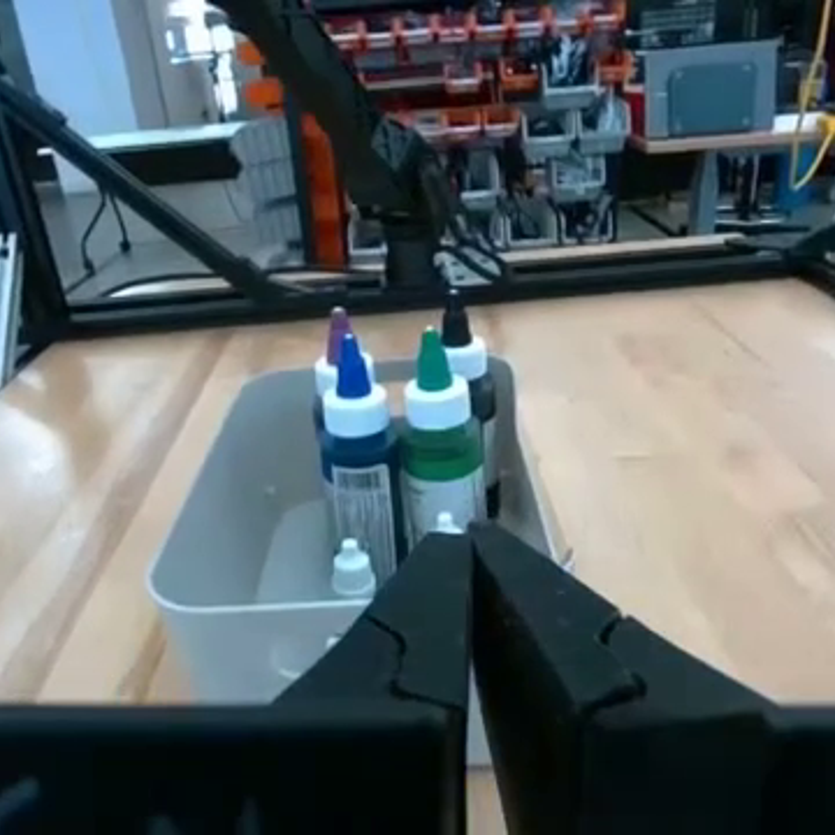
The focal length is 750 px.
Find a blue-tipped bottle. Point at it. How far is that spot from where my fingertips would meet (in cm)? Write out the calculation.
Where the fingertips would meet: pixel (467, 549), depth ≈ 10.9 cm
Blue-tipped bottle: pixel (360, 444), depth ≈ 31.5 cm
Ahead = object depth - fingertip depth = 31.5 - 10.9 = 20.6 cm
Right of the fingertips ≈ -2.5 cm
Down from the fingertips ≈ -0.9 cm
Total distance = sqrt(ahead^2 + right^2 + down^2) = sqrt(20.6^2 + (-2.5)^2 + (-0.9)^2) = 20.8 cm
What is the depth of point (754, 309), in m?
0.637
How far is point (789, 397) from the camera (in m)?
0.488
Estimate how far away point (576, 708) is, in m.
0.060
